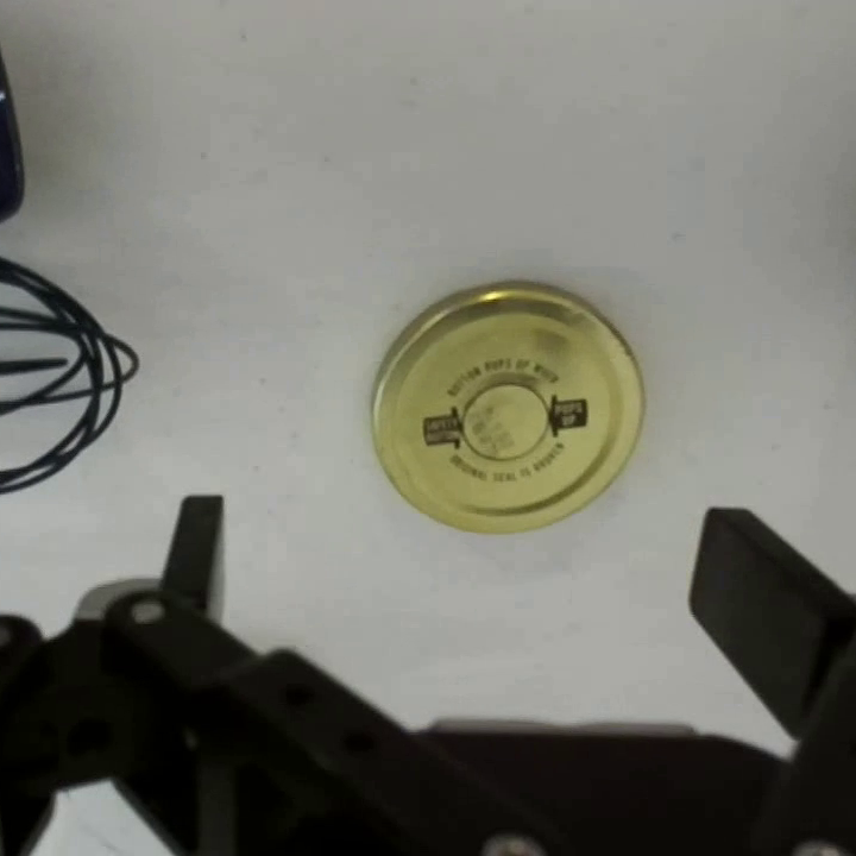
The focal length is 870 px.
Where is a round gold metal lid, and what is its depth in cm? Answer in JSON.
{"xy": [509, 390], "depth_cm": 21.7}
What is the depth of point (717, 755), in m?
0.093
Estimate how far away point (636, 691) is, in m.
0.269
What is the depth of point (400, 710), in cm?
27.5
